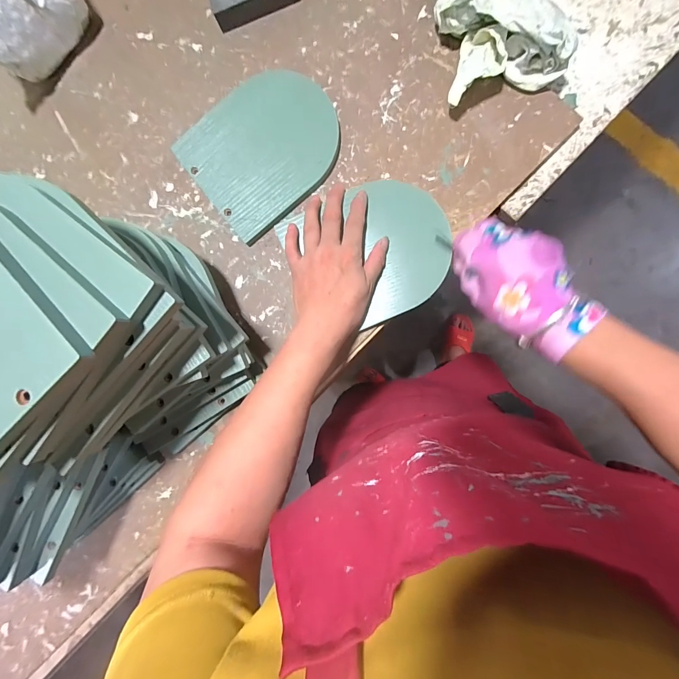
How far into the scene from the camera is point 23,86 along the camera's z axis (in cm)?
41.1

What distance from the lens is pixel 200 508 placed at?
25.3cm

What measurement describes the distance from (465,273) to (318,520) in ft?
0.823

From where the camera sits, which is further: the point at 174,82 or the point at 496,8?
the point at 174,82

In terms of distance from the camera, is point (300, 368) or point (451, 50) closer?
point (300, 368)

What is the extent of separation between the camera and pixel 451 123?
0.366 meters

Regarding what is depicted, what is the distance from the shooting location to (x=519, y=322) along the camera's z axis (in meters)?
0.284

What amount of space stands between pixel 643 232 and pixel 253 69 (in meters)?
1.377

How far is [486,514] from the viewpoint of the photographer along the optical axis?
14.5 cm

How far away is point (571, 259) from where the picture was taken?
1187 mm

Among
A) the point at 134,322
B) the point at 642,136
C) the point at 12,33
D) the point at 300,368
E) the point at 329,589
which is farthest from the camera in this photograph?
the point at 642,136

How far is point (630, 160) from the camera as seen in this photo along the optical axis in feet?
3.633

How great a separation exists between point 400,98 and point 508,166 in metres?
0.141

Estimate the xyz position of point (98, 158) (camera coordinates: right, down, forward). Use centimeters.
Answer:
(-29.3, -22.0, 40.7)

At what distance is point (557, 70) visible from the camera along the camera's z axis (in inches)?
13.28

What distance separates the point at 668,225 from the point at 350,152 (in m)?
1.357

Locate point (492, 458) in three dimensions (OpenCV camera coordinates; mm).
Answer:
(94, 73, 206)

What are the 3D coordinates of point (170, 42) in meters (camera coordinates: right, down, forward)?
(-0.201, -0.353, 0.398)

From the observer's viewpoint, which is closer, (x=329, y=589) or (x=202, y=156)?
(x=329, y=589)

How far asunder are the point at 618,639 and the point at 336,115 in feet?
1.497

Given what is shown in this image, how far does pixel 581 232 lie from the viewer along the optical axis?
1.159 metres

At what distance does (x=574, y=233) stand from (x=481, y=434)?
1.252 metres

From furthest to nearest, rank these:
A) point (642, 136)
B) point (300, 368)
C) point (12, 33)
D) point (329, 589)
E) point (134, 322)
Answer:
point (642, 136), point (12, 33), point (300, 368), point (134, 322), point (329, 589)
